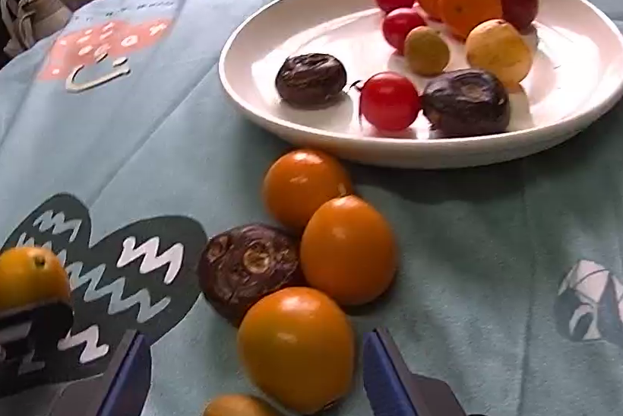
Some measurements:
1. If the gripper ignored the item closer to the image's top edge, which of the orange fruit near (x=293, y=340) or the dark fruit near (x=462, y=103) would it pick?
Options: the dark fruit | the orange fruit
the orange fruit
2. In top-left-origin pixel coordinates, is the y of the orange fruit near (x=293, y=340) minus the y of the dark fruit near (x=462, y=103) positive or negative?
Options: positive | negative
positive
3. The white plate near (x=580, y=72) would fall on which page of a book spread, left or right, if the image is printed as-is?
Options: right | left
right
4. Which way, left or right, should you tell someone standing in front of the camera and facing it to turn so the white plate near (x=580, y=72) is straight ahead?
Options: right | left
left
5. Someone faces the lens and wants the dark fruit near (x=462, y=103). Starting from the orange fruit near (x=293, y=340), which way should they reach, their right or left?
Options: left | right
left
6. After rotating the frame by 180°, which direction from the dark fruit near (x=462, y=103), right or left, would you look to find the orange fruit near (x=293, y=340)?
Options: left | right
right
